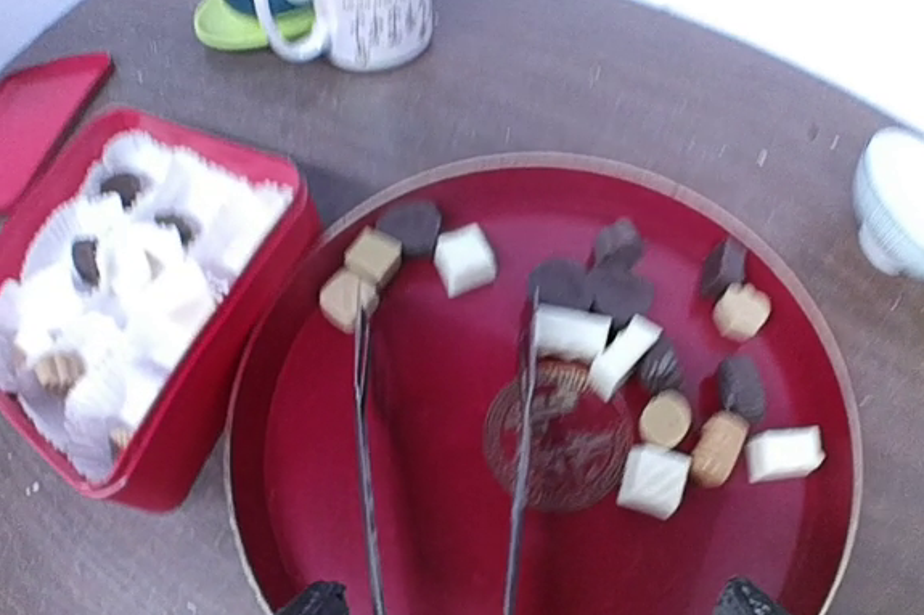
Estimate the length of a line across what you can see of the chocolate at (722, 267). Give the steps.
Actual span ≈ 3.0 cm
Opposite edges: (721, 294), (725, 239)
Apparent span = √((725 − 721)² + (294 − 239)²) = 55 px
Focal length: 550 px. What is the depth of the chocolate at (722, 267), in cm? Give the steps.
Depth = focal length × actual span ÷ apparent span = 550 × 3.0 ÷ 55 = 30.0 cm
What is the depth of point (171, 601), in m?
0.20
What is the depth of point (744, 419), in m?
0.24
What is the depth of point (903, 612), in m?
0.22
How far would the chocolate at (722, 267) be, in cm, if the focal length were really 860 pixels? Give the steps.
Depth = focal length × actual span ÷ apparent span = 860 × 3.0 ÷ 55 = 46.9 cm
